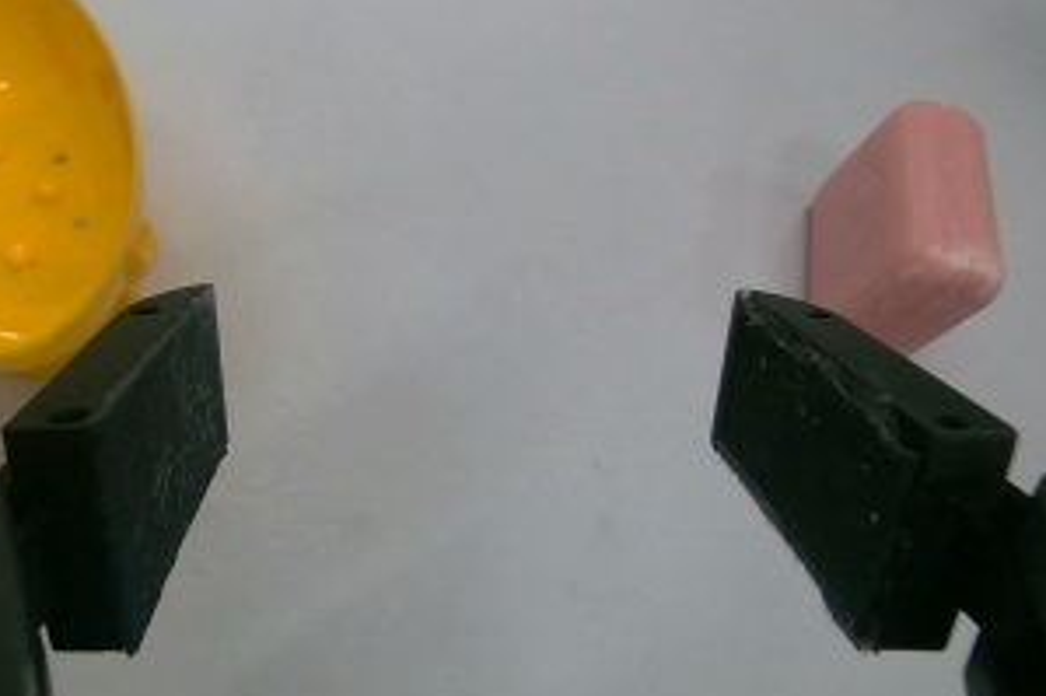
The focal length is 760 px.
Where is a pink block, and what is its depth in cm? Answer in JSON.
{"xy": [907, 250], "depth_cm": 21.0}
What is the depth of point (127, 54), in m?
0.260
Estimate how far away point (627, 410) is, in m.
0.225
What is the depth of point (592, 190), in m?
0.268
